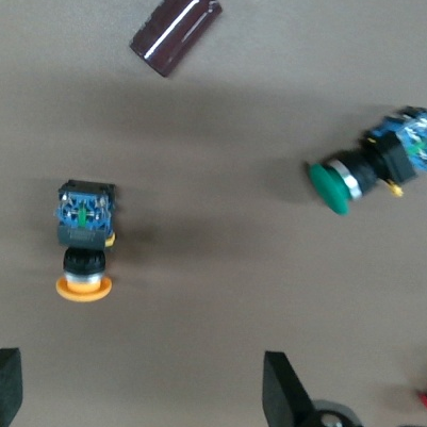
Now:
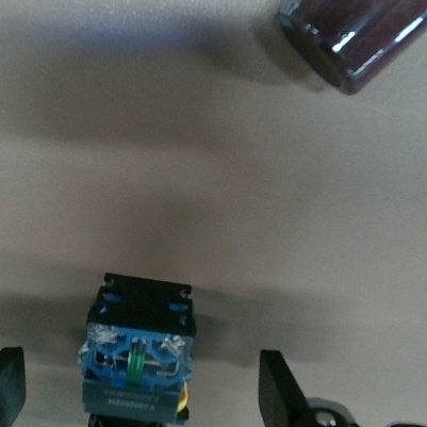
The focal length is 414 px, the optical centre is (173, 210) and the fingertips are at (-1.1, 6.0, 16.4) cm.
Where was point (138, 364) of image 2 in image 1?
[83, 214]
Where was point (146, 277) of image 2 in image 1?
[90, 180]
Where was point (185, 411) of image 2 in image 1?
[114, 251]
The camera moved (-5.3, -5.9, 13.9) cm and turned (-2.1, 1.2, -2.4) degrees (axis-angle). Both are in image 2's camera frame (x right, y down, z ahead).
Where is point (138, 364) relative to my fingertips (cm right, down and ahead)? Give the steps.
Match in image 1: (83, 214)
Lens distortion: small
Corrected for the turn = (83, 214) rotated by (2.1, -1.2, 2.4) degrees = (74, 195)
Parallax in y = 195 - 364 = -169 px
Pixels from centre = 195 - 210 = -15 px
Depth = (focal length · move down - pixels from centre · move ahead) / parallax = (414 · (-5.9) - (-15) · 13.9) / (-169) = (-2442.6 - (-208.5)) / (-169) = -2234.1 / (-169) = 13.2 cm
Right of the camera = (x - centre x) · depth / focal length = (138 - 173) · 13.2 / 414 = -1.1 cm
Down from the camera = (y - centre y) · depth / focal length = (364 - 210) · 13.2 / 414 = 4.9 cm
Offset = (right, down, depth) - fingertips = (-1.1, 4.9, 13.2) - (-1.1, 6.0, 16.4) = (0.0, -1.1, -3.2) cm
Between the fingers? maybe
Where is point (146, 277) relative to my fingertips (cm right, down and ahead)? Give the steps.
Match in image 1: (90, 180)
Lens distortion: small
Corrected for the turn = (90, 180) rotated by (2.1, -1.2, 2.4) degrees = (82, 161)
Parallax in y = 161 - 277 = -116 px
Pixels from centre = 161 - 210 = -49 px
Depth = (focal length · move down - pixels from centre · move ahead) / parallax = (414 · (-5.9) - (-49) · 13.9) / (-116) = (-2442.6 - (-681.1)) / (-116) = -1761.5 / (-116) = 15.2 cm
Right of the camera = (x - centre x) · depth / focal length = (146 - 173) · 15.2 / 414 = -1.0 cm
Down from the camera = (y - centre y) · depth / focal length = (277 - 210) · 15.2 / 414 = 2.5 cm
Offset = (right, down, depth) - fingertips = (-1.0, 2.5, 15.2) - (-1.1, 6.0, 16.4) = (0.1, -3.5, -1.2) cm
Between the fingers? no
